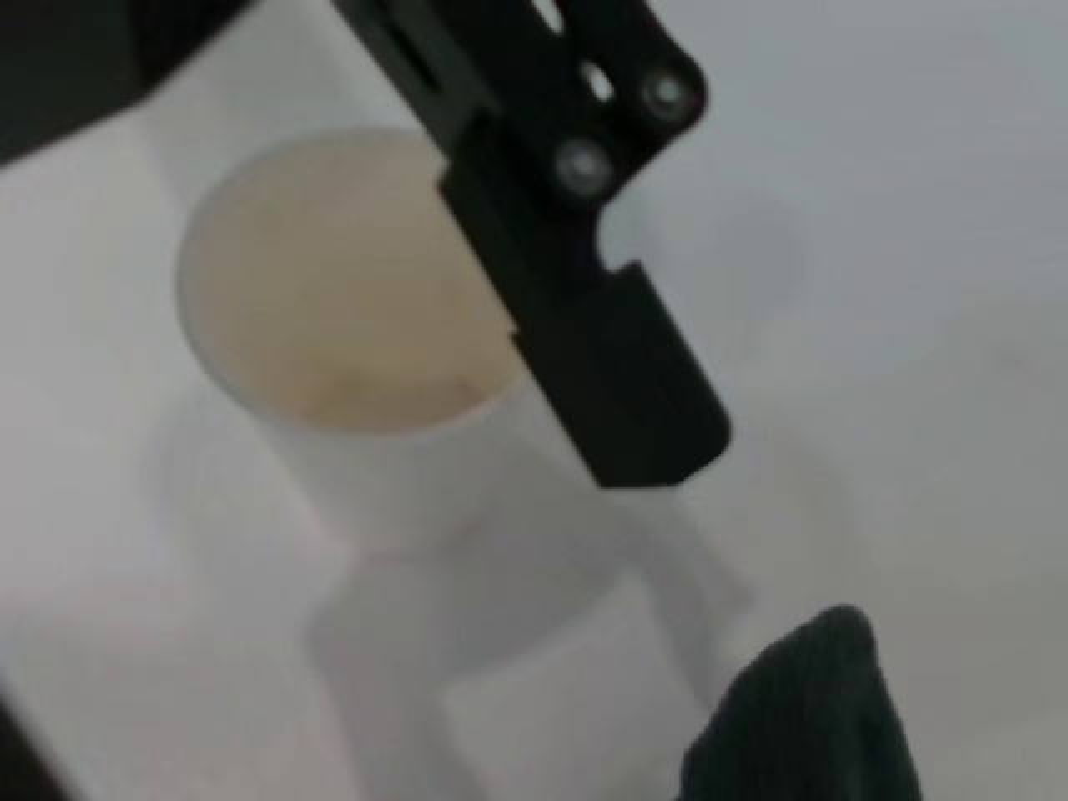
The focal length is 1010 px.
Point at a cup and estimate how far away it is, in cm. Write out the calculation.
Pixel: (302, 232)
Edge pixels: (271, 150), (441, 544)
Span in the image = √((441 - 271)² + (544 - 150)²) = 429 px
Actual span ≈ 10.3 cm
Depth = focal length · actual span / span in the image = 1010 · 10.3 / 429 = 24.2 cm
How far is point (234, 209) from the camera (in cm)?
21.4
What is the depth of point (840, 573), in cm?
26.9
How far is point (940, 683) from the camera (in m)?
0.257
